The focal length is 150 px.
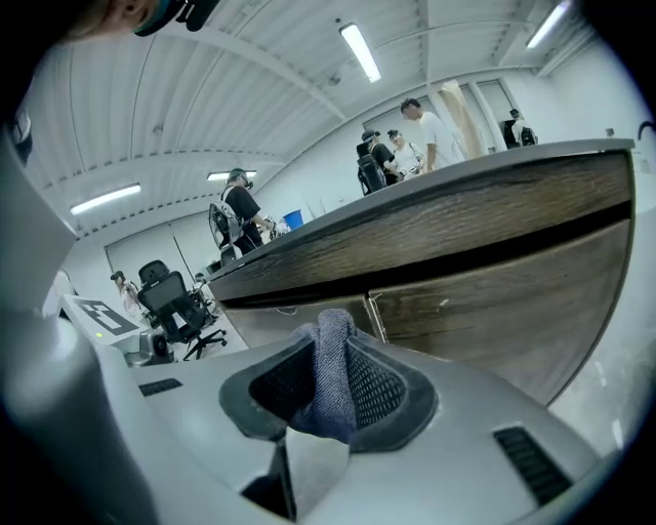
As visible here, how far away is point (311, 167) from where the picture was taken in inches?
140.96

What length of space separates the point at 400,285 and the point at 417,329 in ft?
0.197

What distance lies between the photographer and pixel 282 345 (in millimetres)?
88

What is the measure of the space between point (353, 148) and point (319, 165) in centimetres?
92.4

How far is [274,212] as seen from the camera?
4.574m

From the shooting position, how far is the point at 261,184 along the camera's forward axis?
4307 millimetres

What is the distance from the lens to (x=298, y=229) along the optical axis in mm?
160

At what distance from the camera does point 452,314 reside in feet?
0.426

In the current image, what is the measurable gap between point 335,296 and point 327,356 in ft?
0.306

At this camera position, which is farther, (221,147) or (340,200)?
(340,200)

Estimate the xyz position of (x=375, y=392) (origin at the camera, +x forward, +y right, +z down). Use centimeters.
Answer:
(7.1, 2.6, 7.4)

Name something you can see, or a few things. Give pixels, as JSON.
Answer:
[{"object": "wooden cabinet doors", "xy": [492, 297]}]

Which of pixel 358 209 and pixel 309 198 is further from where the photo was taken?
pixel 309 198

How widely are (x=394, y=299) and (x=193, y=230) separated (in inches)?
189.57

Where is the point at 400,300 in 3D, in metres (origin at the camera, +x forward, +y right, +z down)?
(0.150, 0.073, 0.039)

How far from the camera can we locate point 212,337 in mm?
1660

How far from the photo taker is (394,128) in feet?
8.394
